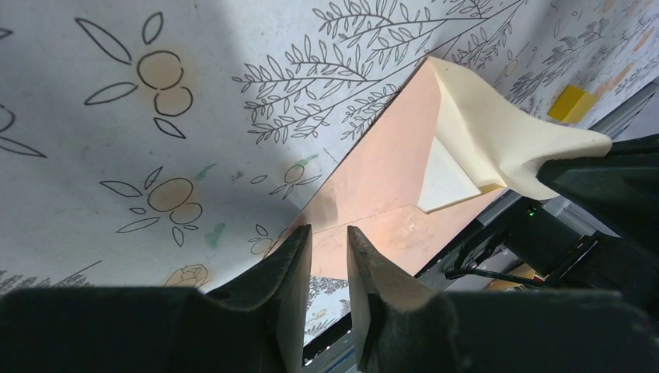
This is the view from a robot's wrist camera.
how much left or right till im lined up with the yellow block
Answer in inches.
7.1 in to the right.
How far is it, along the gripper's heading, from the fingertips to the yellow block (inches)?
Approx. 4.9 in.
